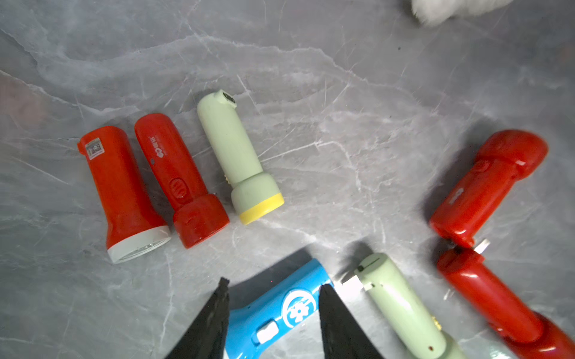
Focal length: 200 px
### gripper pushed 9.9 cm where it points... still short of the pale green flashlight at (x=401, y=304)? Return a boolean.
false

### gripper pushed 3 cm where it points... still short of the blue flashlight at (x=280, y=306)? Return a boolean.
true

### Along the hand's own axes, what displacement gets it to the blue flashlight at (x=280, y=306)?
Shift 0.2 cm right, 8.5 cm down and 4.9 cm forward.

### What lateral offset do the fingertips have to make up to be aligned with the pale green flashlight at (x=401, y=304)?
Best guess: 11.5 cm right.

